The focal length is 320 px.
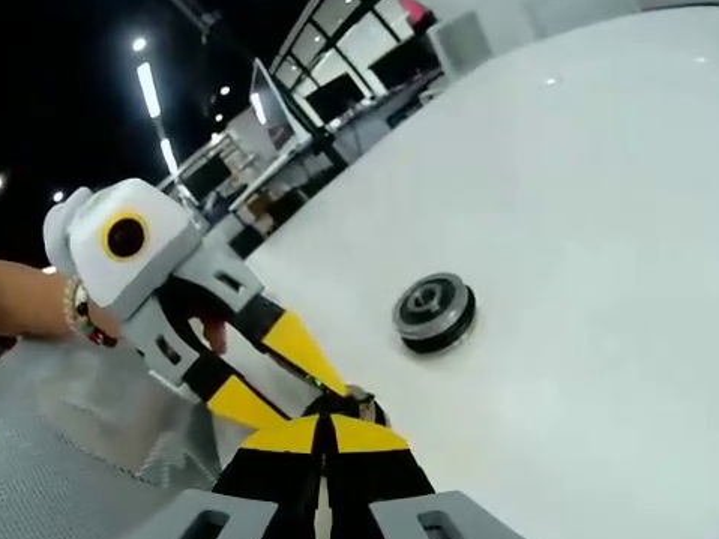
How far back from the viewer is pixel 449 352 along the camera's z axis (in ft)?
0.49

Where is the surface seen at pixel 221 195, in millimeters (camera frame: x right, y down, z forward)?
(-1719, -924, 3633)

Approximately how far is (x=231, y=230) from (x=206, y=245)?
371.9 cm

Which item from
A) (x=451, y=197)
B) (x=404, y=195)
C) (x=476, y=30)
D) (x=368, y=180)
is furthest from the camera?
(x=476, y=30)

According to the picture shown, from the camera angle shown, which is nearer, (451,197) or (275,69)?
(451,197)

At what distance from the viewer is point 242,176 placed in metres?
4.18

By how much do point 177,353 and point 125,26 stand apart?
2898 mm

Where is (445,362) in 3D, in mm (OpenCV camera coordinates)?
(42, 45, 145)

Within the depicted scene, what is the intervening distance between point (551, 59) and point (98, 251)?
2.419ft

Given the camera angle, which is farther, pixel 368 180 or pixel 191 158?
pixel 191 158

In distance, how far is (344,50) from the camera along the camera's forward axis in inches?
132.96

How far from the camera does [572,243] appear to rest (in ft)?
0.47

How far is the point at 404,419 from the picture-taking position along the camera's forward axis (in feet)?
0.43

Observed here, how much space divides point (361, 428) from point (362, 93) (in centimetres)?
302.4

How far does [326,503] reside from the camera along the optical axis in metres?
0.11

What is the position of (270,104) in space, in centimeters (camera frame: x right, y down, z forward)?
(-22.8, -44.3, 74.2)

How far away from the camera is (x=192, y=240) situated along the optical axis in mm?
172

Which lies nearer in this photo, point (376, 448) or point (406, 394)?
point (376, 448)

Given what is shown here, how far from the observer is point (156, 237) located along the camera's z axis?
0.15 m

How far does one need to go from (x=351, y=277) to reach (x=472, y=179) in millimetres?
145

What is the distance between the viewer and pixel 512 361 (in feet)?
0.40

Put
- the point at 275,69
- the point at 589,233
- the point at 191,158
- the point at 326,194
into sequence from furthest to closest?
the point at 191,158 > the point at 275,69 > the point at 326,194 > the point at 589,233

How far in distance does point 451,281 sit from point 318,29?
4.44 meters
